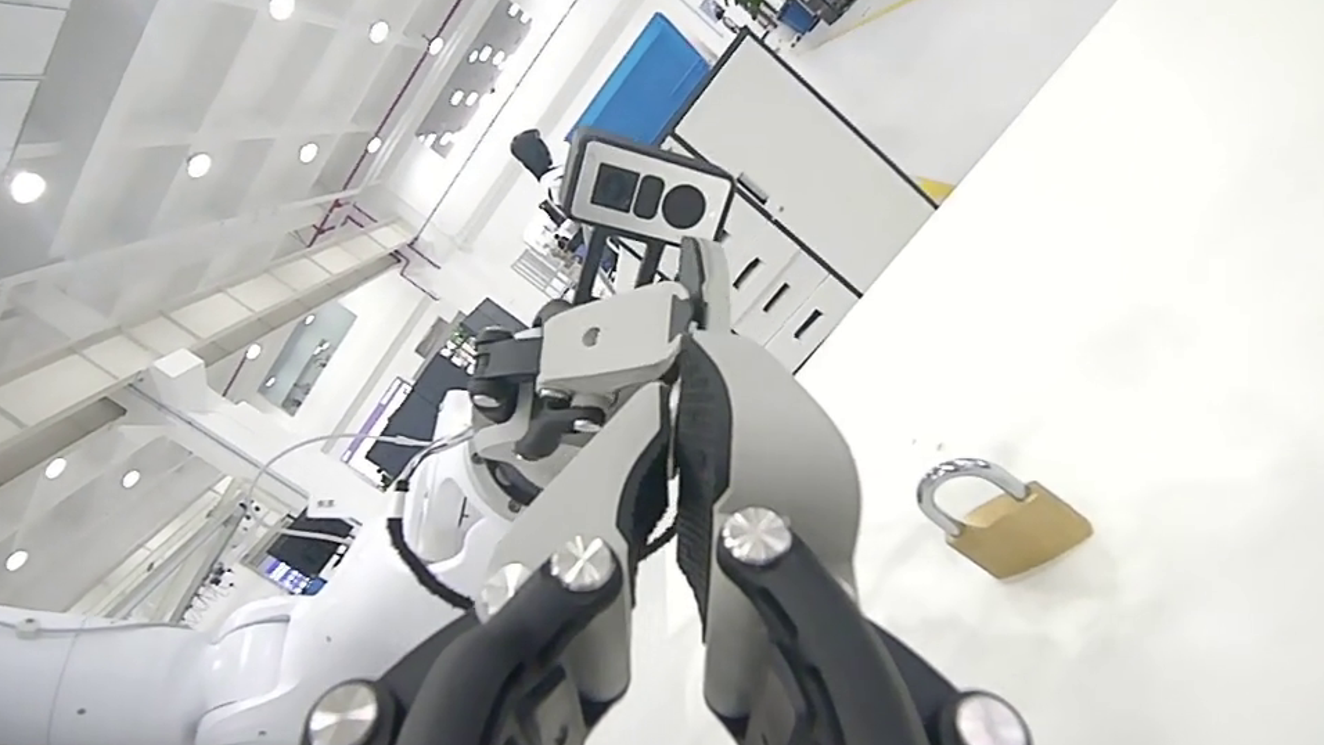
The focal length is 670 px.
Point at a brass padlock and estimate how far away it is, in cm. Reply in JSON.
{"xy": [1021, 528], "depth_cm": 25.1}
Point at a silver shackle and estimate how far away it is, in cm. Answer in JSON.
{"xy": [990, 472], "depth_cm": 26.3}
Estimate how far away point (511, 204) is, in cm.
539.9
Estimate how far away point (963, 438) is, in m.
0.343
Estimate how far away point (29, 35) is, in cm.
260.8
